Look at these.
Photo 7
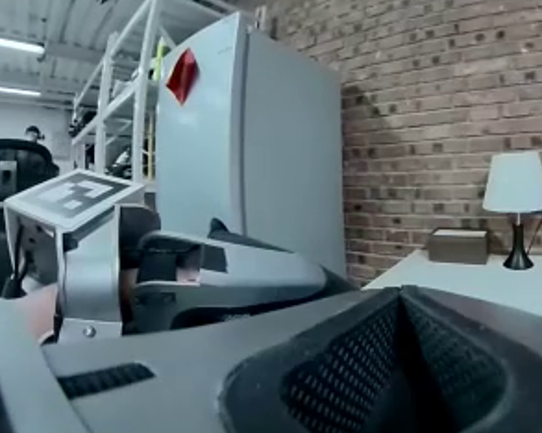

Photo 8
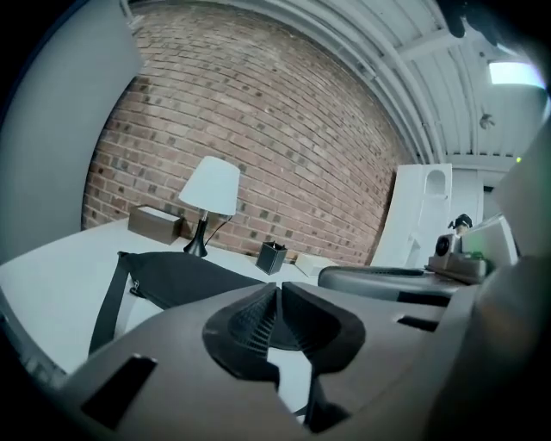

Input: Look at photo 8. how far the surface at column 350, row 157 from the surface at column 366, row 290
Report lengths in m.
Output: Going straight from the surface at column 350, row 157 to the surface at column 366, row 290 covers 1.027 metres.
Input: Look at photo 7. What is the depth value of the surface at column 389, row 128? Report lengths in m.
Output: The camera sees the surface at column 389, row 128 at a depth of 1.033 metres.
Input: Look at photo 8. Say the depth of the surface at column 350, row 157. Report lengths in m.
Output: As far as I can tell, the surface at column 350, row 157 is 0.829 metres from the camera.
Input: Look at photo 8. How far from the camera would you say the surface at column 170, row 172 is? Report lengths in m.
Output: The camera depth at the surface at column 170, row 172 is 0.484 metres.
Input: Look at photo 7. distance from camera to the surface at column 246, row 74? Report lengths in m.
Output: Seen from the camera, the surface at column 246, row 74 lies at a depth of 0.794 metres.
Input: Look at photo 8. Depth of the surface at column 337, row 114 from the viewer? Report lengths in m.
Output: The surface at column 337, row 114 sits 0.728 metres from the camera.
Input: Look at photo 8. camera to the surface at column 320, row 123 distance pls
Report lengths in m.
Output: The z-distance from the camera to the surface at column 320, row 123 is 0.698 metres.
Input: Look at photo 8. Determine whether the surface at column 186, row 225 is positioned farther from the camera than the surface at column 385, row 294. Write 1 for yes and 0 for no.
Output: 1
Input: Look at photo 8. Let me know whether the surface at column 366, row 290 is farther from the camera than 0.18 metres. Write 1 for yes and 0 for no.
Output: 0
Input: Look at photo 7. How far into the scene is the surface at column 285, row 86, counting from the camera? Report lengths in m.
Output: The distance between the lens and the surface at column 285, row 86 is 0.899 metres.
